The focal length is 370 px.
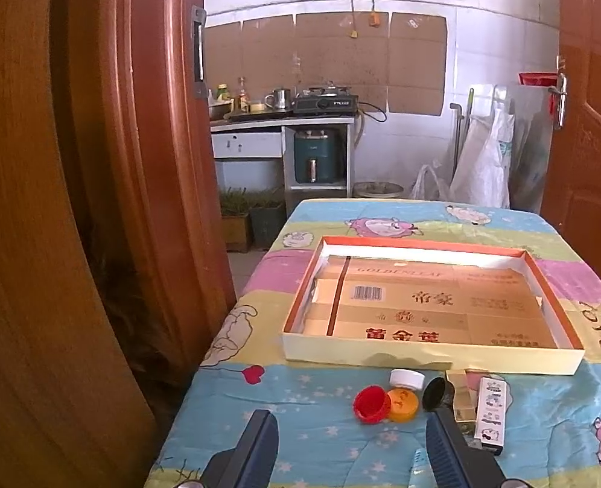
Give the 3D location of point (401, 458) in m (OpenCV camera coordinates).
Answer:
(0.073, 0.158, 0.235)

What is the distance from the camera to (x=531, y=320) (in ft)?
1.19

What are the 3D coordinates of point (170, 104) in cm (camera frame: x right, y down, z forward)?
(-11.9, -13.1, 30.7)

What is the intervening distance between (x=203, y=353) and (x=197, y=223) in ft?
0.45

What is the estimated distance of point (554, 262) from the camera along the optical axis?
0.51 m

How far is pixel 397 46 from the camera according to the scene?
77.68 inches

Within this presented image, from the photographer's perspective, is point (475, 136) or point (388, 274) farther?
point (475, 136)

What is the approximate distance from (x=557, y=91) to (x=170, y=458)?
1.31m

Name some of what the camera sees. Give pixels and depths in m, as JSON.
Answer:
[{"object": "shallow box", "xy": [433, 351], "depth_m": 0.308}, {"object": "red cap", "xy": [373, 405], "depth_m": 0.274}]

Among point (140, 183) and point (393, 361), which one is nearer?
point (140, 183)

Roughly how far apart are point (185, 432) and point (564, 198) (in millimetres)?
1192

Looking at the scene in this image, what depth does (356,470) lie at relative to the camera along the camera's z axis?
9.03 inches

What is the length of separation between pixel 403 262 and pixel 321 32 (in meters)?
2.03

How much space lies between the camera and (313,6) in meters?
1.97

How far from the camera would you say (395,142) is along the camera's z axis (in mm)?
2157

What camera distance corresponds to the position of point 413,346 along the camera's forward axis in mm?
310

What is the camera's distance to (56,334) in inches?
7.60

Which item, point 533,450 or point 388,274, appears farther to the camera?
point 388,274
